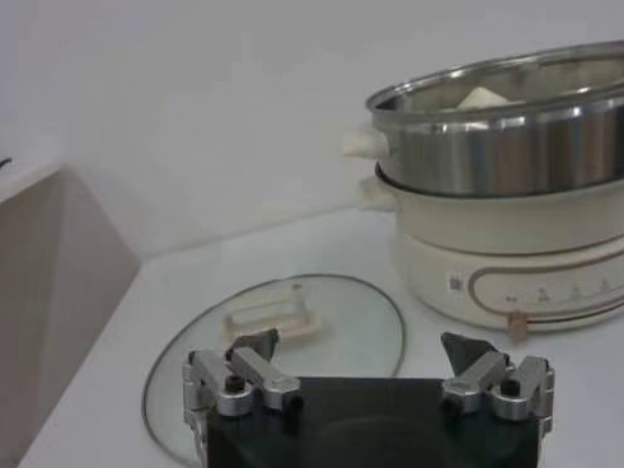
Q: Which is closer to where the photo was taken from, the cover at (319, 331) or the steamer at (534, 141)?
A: the steamer
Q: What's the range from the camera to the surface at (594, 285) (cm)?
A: 34 cm
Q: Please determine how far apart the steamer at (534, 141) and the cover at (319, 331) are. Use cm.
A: 29 cm
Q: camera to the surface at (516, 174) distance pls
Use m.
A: 0.31 m
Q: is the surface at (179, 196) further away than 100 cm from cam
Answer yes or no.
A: no
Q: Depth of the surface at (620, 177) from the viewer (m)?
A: 0.29 m
